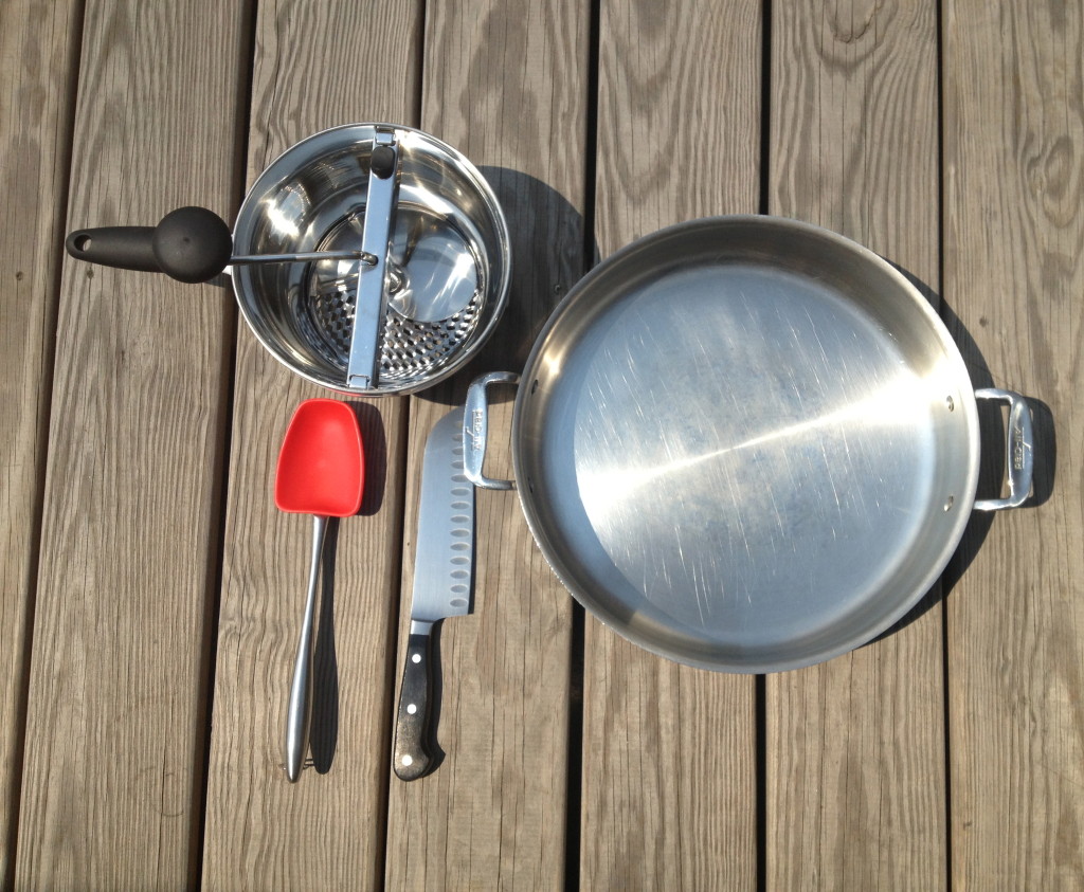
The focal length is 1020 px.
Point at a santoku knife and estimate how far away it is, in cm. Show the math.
Location: (434, 584)
Endpoints: (408, 779), (459, 408)
Apparent span = sqrt((459 - 408)^2 + (779 - 408)^2) = 374 px
True span ≈ 29.0 cm
Distance = focal length * true span / apparent span = 1020 * 29.0 / 374 = 79.1 cm
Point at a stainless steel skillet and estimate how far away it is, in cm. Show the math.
Location: (746, 442)
Endpoints: (468, 420), (1028, 469)
Apparent span = sqrt((1028 - 468)^2 + (469 - 420)^2) = 562 px
True span ≈ 43.3 cm
Distance = focal length * true span / apparent span = 1020 * 43.3 / 562 = 78.6 cm
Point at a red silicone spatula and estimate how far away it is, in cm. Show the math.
Location: (317, 494)
Endpoints: (294, 781), (326, 400)
Apparent span = sqrt((326 - 294)^2 + (781 - 400)^2) = 382 px
True span ≈ 29.7 cm
Distance = focal length * true span / apparent span = 1020 * 29.7 / 382 = 79.3 cm
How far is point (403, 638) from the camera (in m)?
0.797
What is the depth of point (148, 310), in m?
0.837
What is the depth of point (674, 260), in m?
0.806
